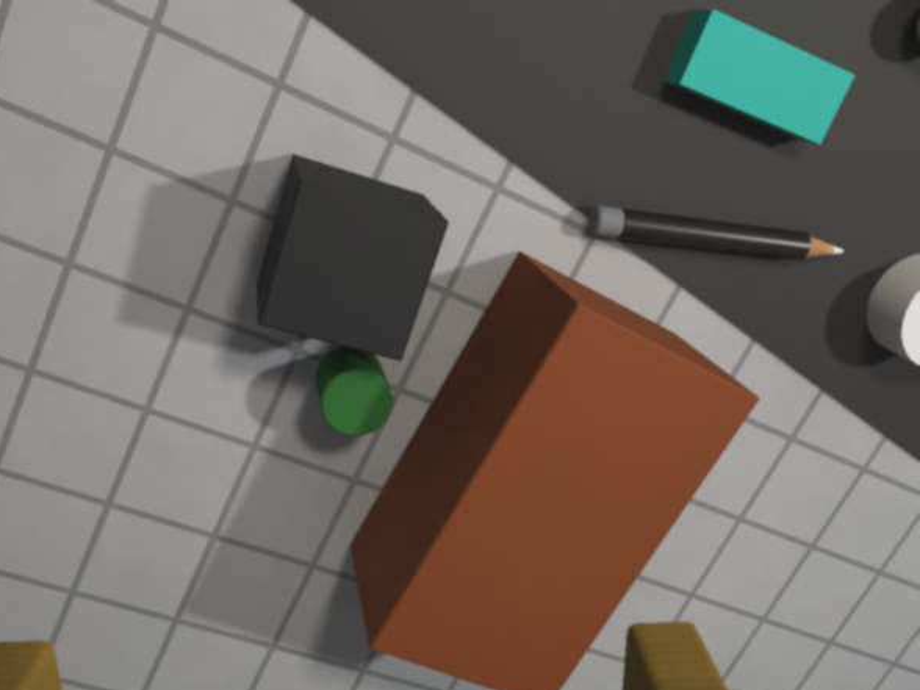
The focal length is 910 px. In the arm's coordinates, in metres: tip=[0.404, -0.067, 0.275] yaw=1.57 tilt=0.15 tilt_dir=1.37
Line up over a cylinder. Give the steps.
Cylinder: pixel (352, 391)
Spot straight below the gripper: (292, 314)
Gap right in the image ≈ 0.021 m
Gap up in the image ≈ -0.040 m
Image right, in the arm's axes = (cos(yaw), sin(yaw)) = (cos(1.57), sin(1.57)) = (0.001, 1.000)
Image up, in the arm's axes = (-sin(yaw), cos(yaw)) = (-1.000, 0.001)
Move = gap right × image right + gap up × image up = 0.021 × (0.001, 1.000) + (-0.040) × (-1.000, 0.001) = (0.040, 0.021) m
Goal = tip + move = (0.404, -0.067) + (0.040, 0.021) = (0.444, -0.046) m
Length of the move = √(0.040² + 0.021²) = 0.045 m
Lined up before moving (within 0.02 m)? 0.045 ≥ 0.02, so no
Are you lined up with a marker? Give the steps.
Marker: pixel (704, 233)
Spot straight below the gripper: (292, 314)
Gap right in the image ≈ 0.166 m
Gap up in the image ≈ 0.009 m
Image right, in the arm's axes = (cos(yaw), sin(yaw)) = (cos(1.57), sin(1.57)) = (0.001, 1.000)
Image up, in the arm's axes = (-sin(yaw), cos(yaw)) = (-1.000, 0.001)
Move = gap right × image right + gap up × image up = 0.166 × (0.001, 1.000) + 0.009 × (-1.000, 0.001) = (-0.009, 0.166) m
Goal = tip + move = (0.404, -0.067) + (-0.009, 0.166) = (0.395, 0.099) m
Length of the move = √((-0.009)² + 0.166²) = 0.166 m
Lined up (within 0.02 m)? 0.166 ≥ 0.02, so no
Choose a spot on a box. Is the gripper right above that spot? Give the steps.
Box: pixel (539, 485)
Spot straight below the gripper: (292, 314)
Gap right in the image ≈ 0.082 m
Gap up in the image ≈ -0.063 m
Image right, in the arm's axes = (cos(yaw), sin(yaw)) = (cos(1.57), sin(1.57)) = (0.001, 1.000)
Image up, in the arm's axes = (-sin(yaw), cos(yaw)) = (-1.000, 0.001)
Move = gap right × image right + gap up × image up = 0.082 × (0.001, 1.000) + (-0.063) × (-1.000, 0.001) = (0.063, 0.082) m
Goal = tip + move = (0.404, -0.067) + (0.063, 0.082) = (0.467, 0.015) m
Length of the move = √(0.063² + 0.082²) = 0.103 m
Lined up (within 0.02 m)? 0.103 ≥ 0.02, so no
